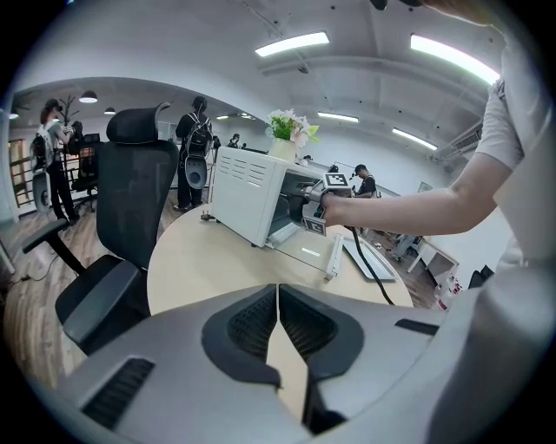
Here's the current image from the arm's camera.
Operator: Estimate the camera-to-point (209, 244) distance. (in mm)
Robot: Relative to the camera, point (209, 244) sits at a depth of 368 mm.
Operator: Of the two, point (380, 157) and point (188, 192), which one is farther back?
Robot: Between point (380, 157) and point (188, 192), the object deeper in the scene is point (380, 157).
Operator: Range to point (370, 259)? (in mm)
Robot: From the viewpoint of this photo, point (370, 259) is 537 mm away.
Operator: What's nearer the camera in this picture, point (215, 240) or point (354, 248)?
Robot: From the camera's viewpoint, the closer of point (215, 240) and point (354, 248) is point (215, 240).
